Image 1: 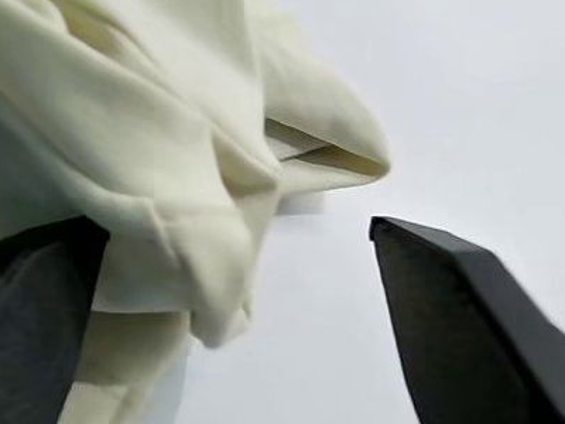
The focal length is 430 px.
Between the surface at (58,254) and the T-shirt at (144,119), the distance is 2.8 cm.
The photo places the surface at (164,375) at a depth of 11.8 cm.
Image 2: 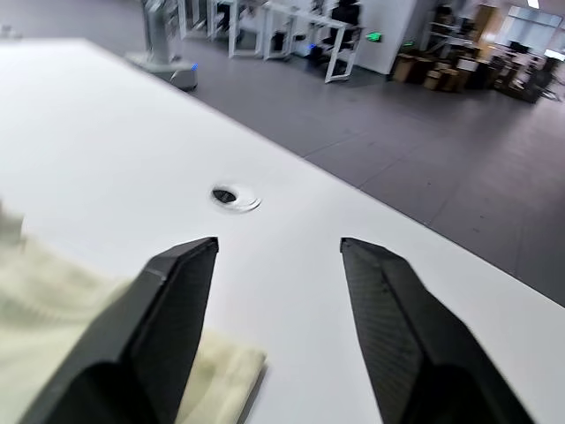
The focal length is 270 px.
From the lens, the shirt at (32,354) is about 14.4 cm away.
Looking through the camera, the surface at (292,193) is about 31.5 cm away.
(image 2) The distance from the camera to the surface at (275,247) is 24.5 cm.
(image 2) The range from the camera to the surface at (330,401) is 15.9 cm.
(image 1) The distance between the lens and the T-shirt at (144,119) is 7.5 cm.
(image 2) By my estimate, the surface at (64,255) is 19.8 cm from the camera.
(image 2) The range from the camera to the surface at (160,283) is 6.3 cm.
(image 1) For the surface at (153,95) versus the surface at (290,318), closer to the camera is the surface at (153,95).
